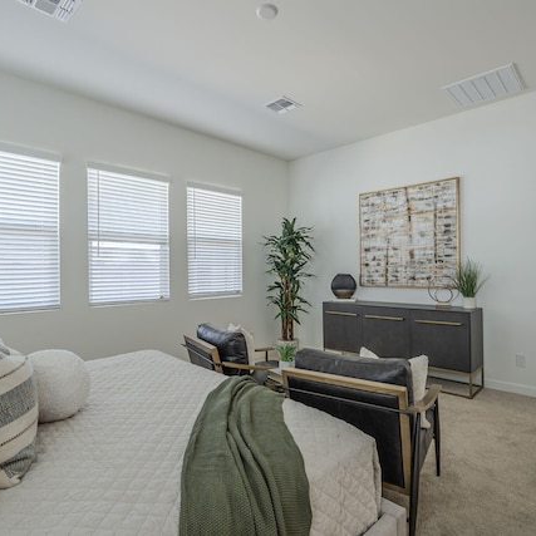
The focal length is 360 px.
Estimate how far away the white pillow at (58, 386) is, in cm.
159.8
